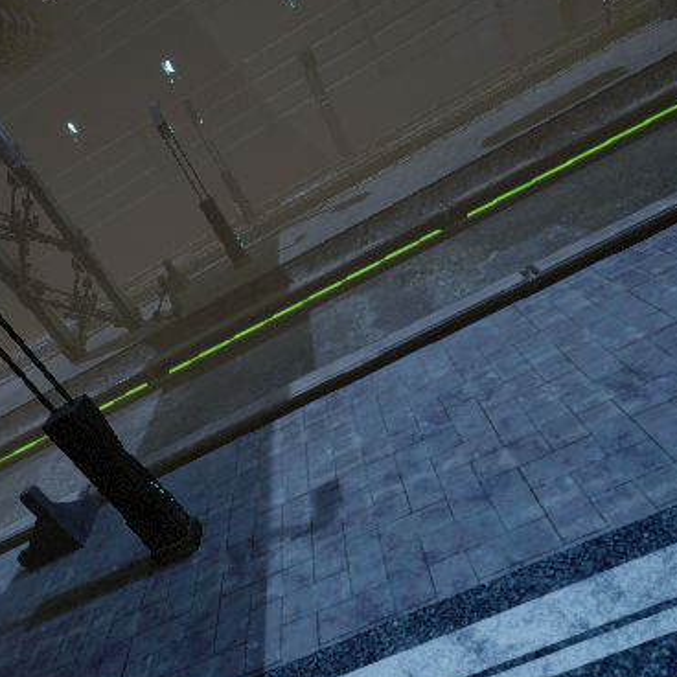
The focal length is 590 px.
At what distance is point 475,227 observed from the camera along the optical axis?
667 inches

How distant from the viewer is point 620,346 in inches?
286

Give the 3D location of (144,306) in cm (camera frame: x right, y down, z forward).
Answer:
(-793, -113, 2452)

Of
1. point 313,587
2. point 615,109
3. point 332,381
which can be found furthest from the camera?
point 615,109

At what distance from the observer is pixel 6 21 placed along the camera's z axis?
2401 centimetres

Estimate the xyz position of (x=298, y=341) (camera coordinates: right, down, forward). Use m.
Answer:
(-1.06, 0.18, 15.92)

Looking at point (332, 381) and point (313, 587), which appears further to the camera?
point (332, 381)

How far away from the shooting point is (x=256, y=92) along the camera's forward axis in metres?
31.1

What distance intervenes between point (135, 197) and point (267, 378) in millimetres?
21256

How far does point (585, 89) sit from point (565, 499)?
17.3 metres

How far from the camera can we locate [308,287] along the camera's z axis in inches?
690

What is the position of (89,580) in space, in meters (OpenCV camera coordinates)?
(-3.72, 3.62, 8.29)

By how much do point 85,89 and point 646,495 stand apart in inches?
1264

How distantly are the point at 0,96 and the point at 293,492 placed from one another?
30.3 m

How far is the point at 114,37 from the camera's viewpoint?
29813mm

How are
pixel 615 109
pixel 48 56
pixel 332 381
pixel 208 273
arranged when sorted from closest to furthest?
1. pixel 332 381
2. pixel 615 109
3. pixel 208 273
4. pixel 48 56

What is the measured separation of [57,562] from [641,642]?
8748mm

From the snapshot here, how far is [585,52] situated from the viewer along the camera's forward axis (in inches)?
959

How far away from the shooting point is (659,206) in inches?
430

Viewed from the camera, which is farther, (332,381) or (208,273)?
(208,273)

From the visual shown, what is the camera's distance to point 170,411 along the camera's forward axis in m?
16.0

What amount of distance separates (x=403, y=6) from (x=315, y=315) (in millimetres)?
20071

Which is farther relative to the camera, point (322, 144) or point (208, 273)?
point (322, 144)
